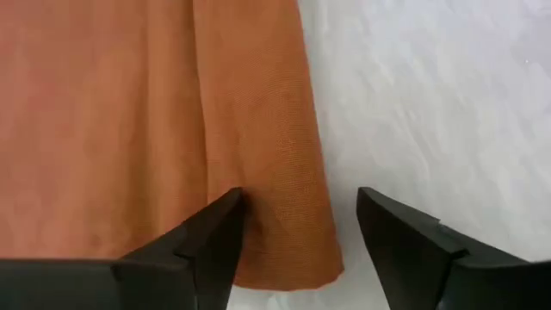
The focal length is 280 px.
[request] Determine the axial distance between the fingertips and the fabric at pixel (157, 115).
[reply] 2.9 centimeters forward.
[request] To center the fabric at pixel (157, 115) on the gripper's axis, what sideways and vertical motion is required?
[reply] To line the gripper up with the fabric at pixel (157, 115) in its own frame, it should move 6.5 centimeters to the left and 3.0 centimeters up.
